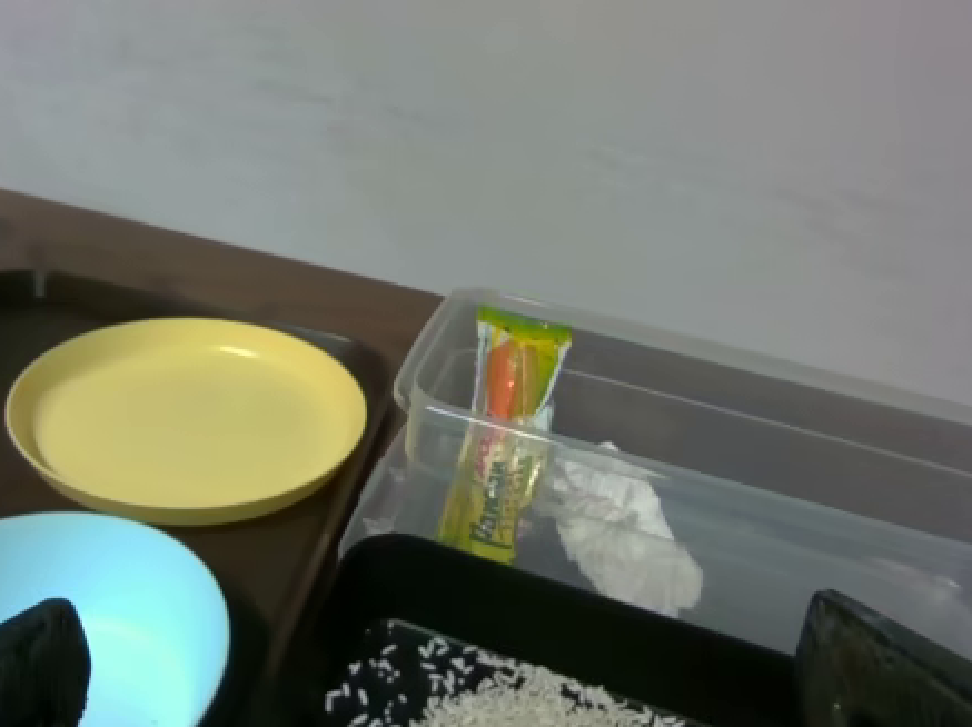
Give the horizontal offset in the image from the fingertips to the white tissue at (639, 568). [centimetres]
Right: 9.5 centimetres.

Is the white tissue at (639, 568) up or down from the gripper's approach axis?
Down.

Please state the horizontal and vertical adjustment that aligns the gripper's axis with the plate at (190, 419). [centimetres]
Left: 13.5 centimetres, down: 10.8 centimetres.

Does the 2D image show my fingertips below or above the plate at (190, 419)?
Below.

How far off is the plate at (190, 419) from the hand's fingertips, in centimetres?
33.7 centimetres.

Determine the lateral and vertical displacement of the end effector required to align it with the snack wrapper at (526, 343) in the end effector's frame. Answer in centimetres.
Right: 4.6 centimetres, down: 5.1 centimetres.

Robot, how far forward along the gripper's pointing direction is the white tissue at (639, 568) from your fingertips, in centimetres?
19.4 centimetres.

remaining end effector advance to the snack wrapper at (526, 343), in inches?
10.2 inches.

